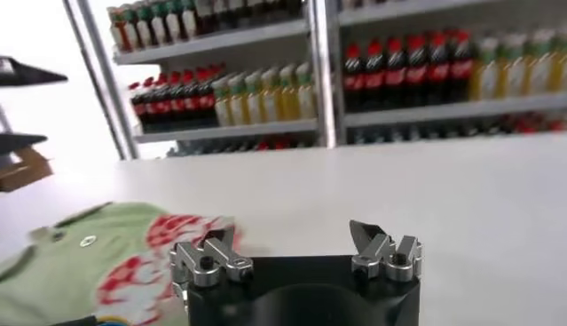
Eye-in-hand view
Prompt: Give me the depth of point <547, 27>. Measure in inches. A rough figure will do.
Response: About 37 inches

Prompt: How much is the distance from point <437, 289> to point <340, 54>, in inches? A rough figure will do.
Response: About 38 inches

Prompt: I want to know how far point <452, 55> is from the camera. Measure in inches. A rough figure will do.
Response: About 38 inches

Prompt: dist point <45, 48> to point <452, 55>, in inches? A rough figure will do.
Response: About 101 inches

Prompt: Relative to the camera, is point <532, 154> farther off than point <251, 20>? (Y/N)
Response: N

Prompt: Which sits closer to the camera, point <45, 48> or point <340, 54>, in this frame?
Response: Point <340, 54>

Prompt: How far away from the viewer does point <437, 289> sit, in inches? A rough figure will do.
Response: About 10 inches

